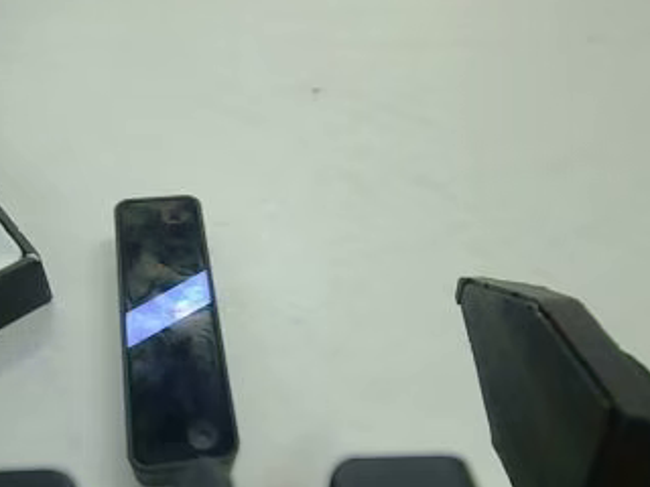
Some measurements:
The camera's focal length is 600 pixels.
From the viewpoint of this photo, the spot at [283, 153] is 235 millimetres away.
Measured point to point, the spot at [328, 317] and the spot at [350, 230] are 38 millimetres apart.
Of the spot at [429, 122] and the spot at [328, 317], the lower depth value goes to the spot at [328, 317].
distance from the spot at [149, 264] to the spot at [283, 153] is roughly 83 millimetres
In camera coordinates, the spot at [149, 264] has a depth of 171 millimetres.
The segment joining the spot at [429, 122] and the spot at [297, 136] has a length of 54 millimetres.
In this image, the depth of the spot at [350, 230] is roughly 214 millimetres.
